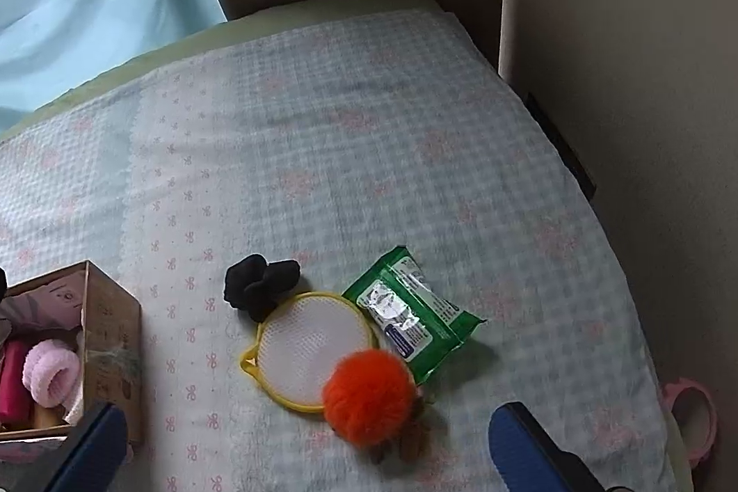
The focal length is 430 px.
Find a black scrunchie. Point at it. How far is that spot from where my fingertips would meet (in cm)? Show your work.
Where the fingertips would meet: at (310, 404), depth: about 12.9 cm
Black scrunchie: at (261, 283), depth: about 38.8 cm
Forward = object depth - fingertip depth = 38.8 - 12.9 = 25.9 cm
Right of the fingertips: about -4.3 cm
Down from the fingertips: about -3.9 cm
Distance = sqrt(forward^2 + right^2 + down^2) = sqrt(25.9^2 + (-4.3)^2 + (-3.9)^2) = 26.5 cm
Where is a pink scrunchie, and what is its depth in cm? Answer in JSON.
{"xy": [52, 371], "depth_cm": 40.2}
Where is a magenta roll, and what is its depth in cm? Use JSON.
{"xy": [12, 382], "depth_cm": 41.6}
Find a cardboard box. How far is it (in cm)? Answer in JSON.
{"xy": [111, 325], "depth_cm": 39.4}
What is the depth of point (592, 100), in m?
0.499
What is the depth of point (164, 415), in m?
0.399
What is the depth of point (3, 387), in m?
0.408
